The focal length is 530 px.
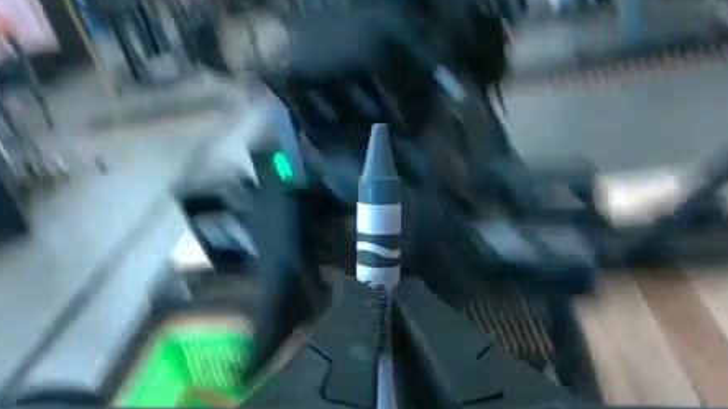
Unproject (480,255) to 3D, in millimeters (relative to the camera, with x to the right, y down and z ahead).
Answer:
(44, 19, 203)

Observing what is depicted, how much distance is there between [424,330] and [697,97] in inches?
131.41

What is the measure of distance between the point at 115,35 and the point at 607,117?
180.22 inches

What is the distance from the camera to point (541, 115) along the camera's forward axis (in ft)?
10.086

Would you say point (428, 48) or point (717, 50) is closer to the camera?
point (428, 48)

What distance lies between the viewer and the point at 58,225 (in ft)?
10.298

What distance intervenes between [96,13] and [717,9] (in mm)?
5138

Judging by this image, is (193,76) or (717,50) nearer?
(717,50)

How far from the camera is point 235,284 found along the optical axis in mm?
609

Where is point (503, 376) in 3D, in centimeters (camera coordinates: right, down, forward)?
(1.7, 2.1, 6.5)

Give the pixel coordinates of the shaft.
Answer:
(378, 268)

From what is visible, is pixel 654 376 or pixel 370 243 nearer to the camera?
pixel 370 243

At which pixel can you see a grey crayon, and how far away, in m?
(378,201), 0.098 m

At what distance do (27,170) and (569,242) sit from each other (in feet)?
15.392

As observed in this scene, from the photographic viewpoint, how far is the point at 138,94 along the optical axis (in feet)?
18.079

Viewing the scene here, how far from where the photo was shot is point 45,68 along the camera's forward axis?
521.3cm

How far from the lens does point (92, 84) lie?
5546 millimetres

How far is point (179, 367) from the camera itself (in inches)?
18.97

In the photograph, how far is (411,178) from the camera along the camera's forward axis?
203 mm
